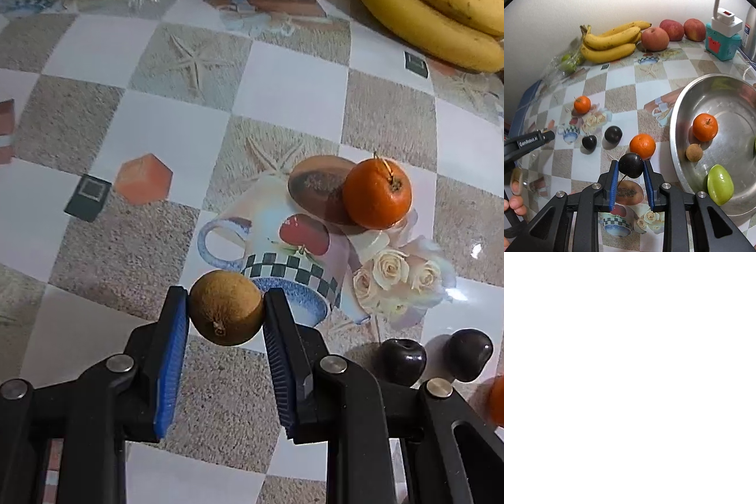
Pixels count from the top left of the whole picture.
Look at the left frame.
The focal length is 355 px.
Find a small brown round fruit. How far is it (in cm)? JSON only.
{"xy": [226, 307], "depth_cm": 11.2}
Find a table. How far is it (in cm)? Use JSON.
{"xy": [77, 120], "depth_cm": 19.9}
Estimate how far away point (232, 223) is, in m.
0.181
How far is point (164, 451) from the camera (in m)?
0.139
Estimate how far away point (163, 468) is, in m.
0.135
